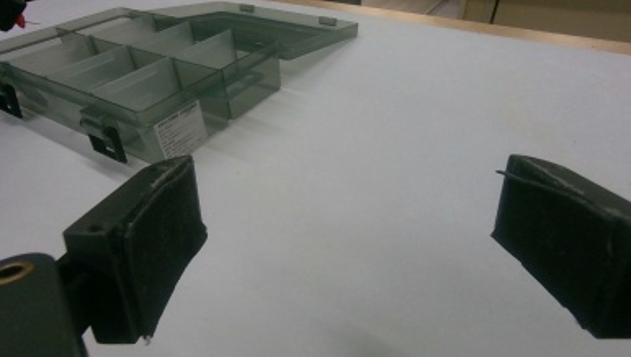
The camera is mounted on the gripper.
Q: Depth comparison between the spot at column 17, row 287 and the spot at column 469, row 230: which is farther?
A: spot at column 469, row 230
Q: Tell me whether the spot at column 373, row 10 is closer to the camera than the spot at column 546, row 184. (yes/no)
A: No.
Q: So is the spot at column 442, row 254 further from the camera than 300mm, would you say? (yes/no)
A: No.
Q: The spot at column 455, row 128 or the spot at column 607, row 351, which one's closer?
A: spot at column 607, row 351
